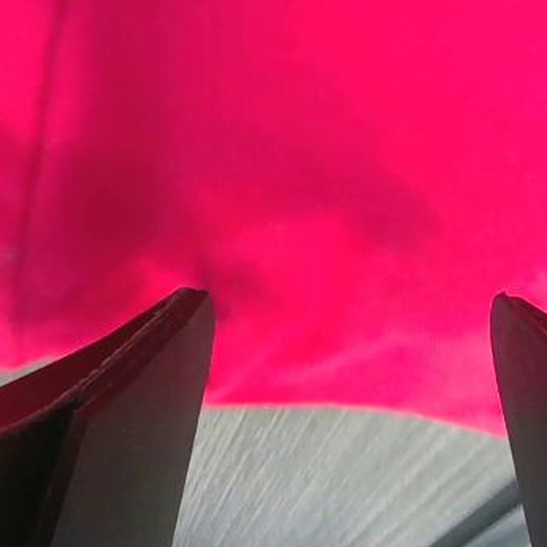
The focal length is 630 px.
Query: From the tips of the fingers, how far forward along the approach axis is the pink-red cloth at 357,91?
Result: 0.015 meters.
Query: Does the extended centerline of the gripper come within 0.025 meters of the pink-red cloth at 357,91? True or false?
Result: False.
